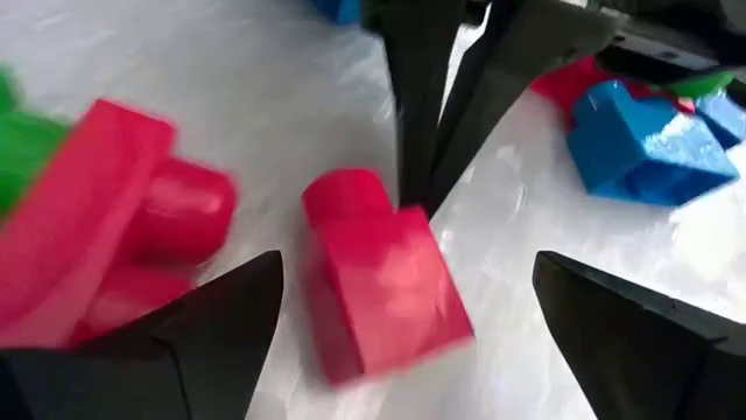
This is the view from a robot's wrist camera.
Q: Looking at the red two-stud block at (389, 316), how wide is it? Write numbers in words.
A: Four centimetres
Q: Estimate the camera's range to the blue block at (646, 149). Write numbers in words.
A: Seventeen centimetres
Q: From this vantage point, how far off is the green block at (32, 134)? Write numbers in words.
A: Nine centimetres
